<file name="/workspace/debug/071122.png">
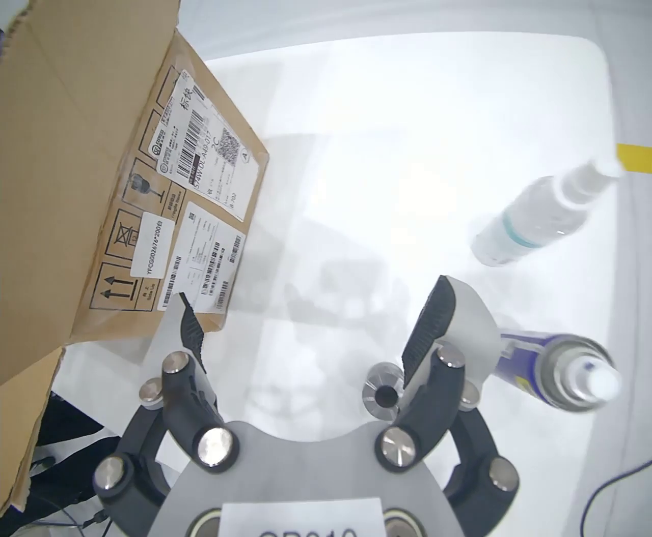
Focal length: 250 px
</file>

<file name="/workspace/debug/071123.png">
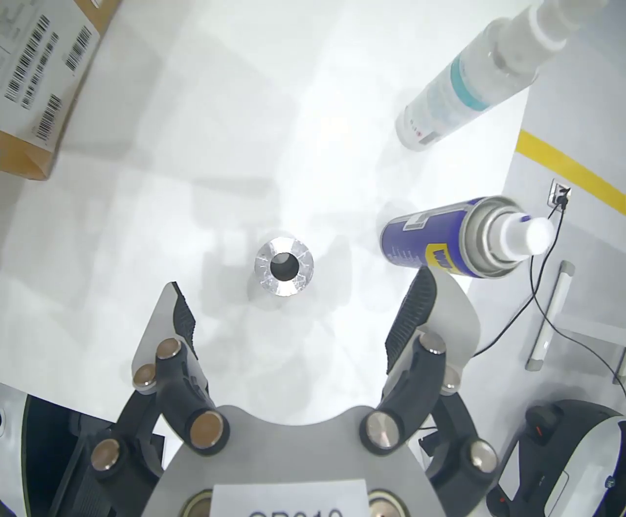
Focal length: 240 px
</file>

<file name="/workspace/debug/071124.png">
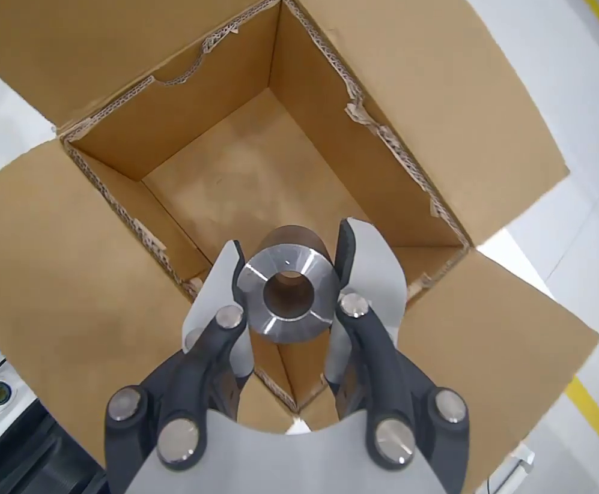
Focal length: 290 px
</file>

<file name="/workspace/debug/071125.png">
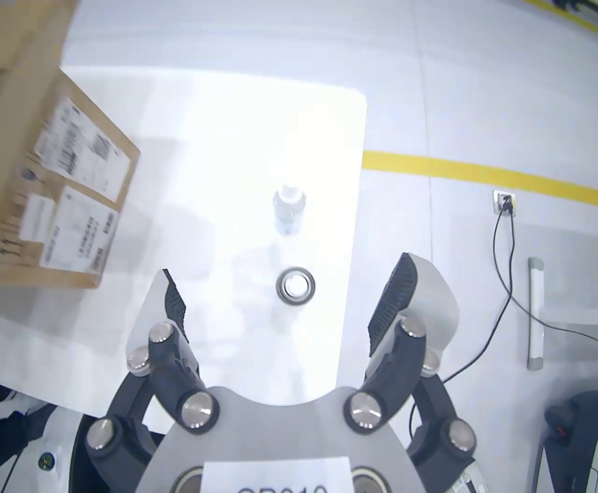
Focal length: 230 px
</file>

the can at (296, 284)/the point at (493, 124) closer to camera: the can at (296, 284)
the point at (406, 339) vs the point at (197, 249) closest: the point at (406, 339)
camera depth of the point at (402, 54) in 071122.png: 288 mm
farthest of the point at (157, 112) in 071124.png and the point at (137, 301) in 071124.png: the point at (157, 112) in 071124.png
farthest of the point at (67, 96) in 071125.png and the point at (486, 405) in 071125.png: the point at (486, 405) in 071125.png
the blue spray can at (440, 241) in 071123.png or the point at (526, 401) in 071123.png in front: the blue spray can at (440, 241) in 071123.png
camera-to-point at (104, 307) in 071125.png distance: 326 mm
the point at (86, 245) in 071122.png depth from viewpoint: 148 mm
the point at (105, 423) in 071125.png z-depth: 62 mm
